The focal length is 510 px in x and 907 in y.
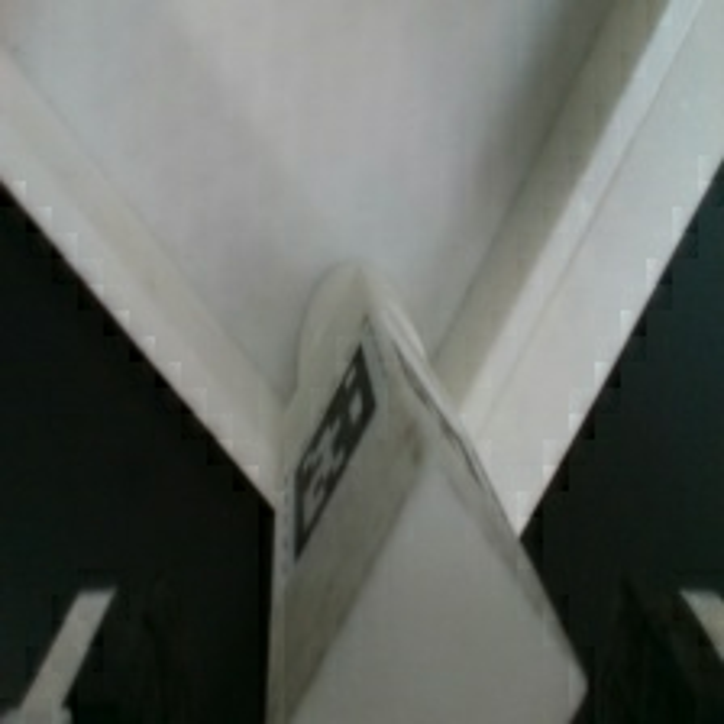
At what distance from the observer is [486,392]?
13.1 cm

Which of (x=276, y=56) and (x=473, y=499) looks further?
(x=276, y=56)

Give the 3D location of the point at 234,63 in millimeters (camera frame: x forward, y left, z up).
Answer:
(135, 35, 43)

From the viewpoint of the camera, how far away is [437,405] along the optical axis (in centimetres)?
9.2

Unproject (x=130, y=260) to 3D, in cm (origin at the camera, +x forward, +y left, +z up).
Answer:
(11.7, 5.4, 1.2)

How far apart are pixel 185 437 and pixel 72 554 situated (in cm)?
4.0

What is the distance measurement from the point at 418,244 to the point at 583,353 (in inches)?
1.89

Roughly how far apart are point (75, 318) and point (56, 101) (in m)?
0.033

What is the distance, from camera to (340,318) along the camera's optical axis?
0.121m

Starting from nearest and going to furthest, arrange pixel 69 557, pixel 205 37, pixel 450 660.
pixel 450 660, pixel 205 37, pixel 69 557

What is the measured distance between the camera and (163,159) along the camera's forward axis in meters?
0.136

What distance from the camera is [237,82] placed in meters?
0.136

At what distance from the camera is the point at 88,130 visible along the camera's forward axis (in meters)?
0.133

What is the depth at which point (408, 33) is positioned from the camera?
140 millimetres

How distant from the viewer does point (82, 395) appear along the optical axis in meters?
0.146

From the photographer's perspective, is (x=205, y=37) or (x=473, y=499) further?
(x=205, y=37)

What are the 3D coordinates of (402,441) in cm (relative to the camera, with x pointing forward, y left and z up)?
(6.6, -0.5, -0.6)

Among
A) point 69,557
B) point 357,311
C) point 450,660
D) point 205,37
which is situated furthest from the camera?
point 69,557

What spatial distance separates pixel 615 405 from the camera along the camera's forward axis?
0.167 m

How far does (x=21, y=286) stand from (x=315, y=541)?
0.109 meters

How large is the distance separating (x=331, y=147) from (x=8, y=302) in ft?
0.299

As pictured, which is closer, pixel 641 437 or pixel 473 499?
pixel 473 499

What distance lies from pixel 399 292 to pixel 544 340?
0.138 ft
